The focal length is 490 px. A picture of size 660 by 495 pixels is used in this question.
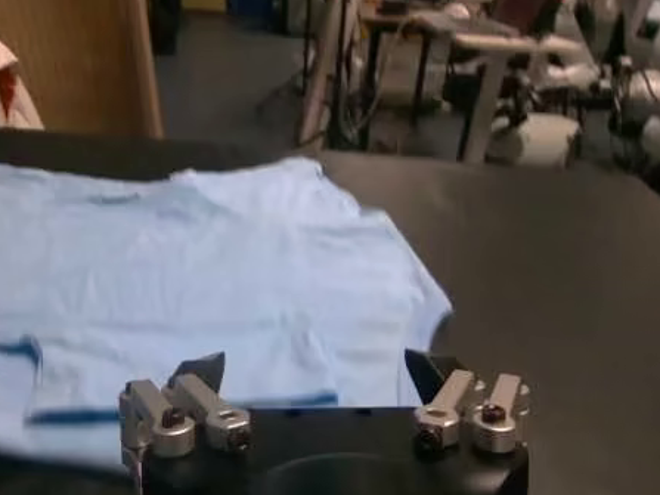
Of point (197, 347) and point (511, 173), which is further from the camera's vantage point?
point (511, 173)

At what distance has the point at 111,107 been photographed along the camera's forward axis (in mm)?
1893

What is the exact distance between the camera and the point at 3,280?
34.1 cm

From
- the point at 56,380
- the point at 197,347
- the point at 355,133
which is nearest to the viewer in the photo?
the point at 56,380

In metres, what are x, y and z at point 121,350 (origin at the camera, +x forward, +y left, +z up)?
(0.295, 0.131, -0.065)

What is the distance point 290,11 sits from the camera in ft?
18.655

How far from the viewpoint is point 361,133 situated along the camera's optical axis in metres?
2.265

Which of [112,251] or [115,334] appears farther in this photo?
[112,251]

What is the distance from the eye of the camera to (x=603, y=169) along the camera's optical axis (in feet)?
9.455

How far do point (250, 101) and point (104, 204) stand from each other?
10.675 ft

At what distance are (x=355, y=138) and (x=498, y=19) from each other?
87.4 centimetres

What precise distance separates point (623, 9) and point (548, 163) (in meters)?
1.147

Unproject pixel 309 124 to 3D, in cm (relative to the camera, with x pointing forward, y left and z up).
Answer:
(258.8, 11.5, 65.2)

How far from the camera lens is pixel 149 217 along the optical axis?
1.417 feet

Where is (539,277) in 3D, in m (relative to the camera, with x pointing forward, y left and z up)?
(0.410, -0.170, -0.024)

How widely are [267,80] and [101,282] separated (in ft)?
12.884

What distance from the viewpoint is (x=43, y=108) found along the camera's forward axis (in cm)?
175.3

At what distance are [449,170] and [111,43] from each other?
5.563ft

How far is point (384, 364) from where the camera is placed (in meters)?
0.308

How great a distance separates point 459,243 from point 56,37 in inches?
71.40

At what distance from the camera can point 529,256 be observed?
0.435 meters

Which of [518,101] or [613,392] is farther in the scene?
[518,101]

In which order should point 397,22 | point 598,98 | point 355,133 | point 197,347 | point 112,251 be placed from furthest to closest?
point 355,133 > point 397,22 > point 598,98 > point 112,251 > point 197,347
